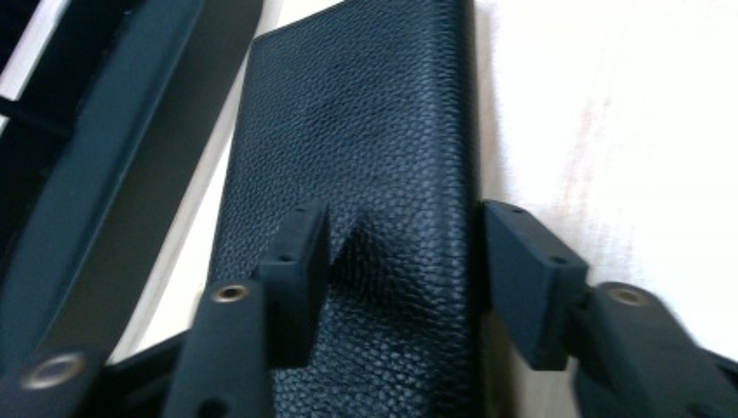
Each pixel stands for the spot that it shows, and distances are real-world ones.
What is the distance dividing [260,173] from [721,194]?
0.133 meters

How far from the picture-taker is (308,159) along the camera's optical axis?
0.124 m

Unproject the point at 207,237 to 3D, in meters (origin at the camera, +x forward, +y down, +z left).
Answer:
(0.168, 0.013, 0.072)

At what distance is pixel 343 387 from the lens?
8.9 centimetres

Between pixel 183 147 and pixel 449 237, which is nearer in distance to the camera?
pixel 449 237

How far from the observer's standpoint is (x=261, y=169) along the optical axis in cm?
13.7

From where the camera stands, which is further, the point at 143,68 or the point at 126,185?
the point at 143,68

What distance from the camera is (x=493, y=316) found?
0.091 m

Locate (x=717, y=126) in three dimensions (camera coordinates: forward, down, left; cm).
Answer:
(9.4, -2.1, -8.8)

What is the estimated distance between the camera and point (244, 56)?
194 mm

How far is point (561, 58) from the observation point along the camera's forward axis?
118 mm

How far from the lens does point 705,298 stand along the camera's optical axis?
0.086 meters

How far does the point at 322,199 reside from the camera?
113mm

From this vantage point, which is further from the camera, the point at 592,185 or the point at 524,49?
the point at 524,49

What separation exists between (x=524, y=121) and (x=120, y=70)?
266 mm

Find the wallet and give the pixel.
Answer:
(366, 131)

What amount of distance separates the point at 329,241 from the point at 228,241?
0.048 metres
